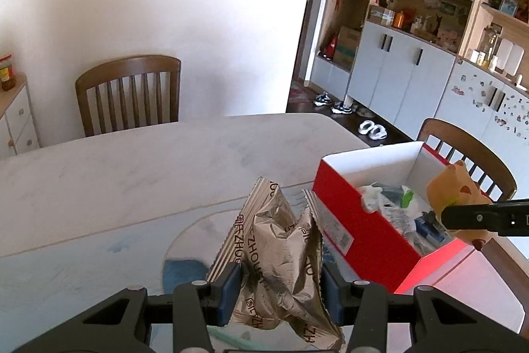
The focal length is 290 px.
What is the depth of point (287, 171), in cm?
58.2
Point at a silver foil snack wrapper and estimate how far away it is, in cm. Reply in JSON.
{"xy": [279, 249], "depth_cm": 14.0}
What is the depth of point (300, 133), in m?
0.71
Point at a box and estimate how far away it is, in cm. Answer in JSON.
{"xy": [349, 38], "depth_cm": 251.9}
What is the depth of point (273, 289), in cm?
13.8
